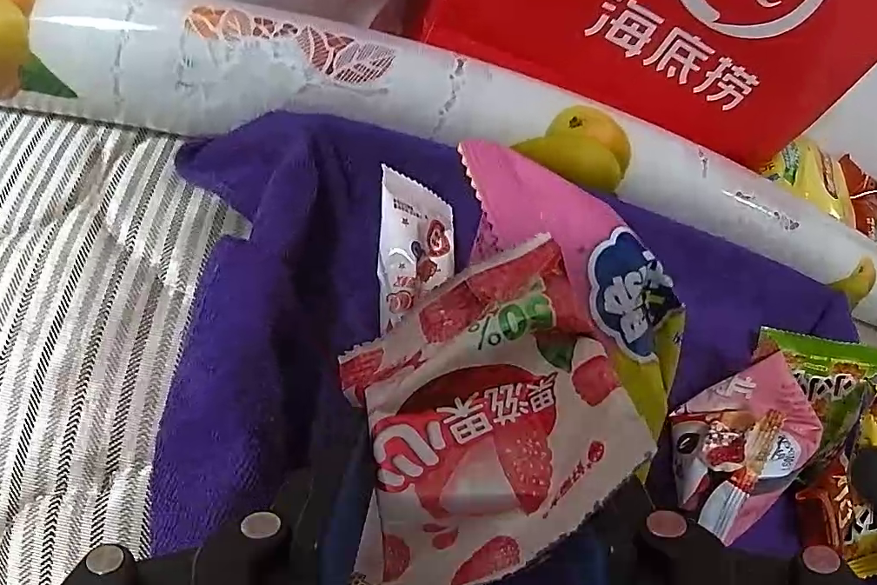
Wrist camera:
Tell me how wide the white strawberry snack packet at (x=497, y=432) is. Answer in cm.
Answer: 5.1 centimetres
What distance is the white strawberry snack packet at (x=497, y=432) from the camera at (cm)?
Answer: 10.2 centimetres
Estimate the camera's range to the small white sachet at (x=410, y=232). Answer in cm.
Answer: 14.3 centimetres
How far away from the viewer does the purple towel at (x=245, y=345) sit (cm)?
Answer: 13.1 centimetres
